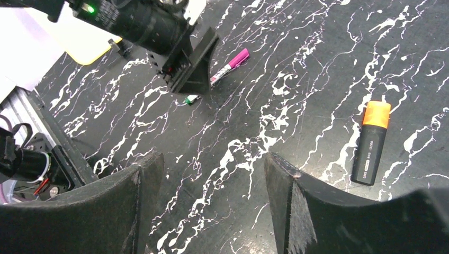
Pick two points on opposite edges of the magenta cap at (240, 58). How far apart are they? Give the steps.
Real span: about 4.0 cm
Opposite edges: (231, 67), (248, 51)
Apparent span = sqrt((248 - 231)^2 + (67 - 51)^2) = 23 px
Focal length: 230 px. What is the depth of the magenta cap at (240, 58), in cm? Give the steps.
Depth = focal length * real span / apparent span = 230 * 4.0 / 23 = 40.0 cm
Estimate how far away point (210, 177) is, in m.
0.352
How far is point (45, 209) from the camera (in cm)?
5.2
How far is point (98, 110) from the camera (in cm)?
49.1
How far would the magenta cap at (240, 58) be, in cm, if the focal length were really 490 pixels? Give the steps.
Depth = focal length * real span / apparent span = 490 * 4.0 / 23 = 85.2 cm
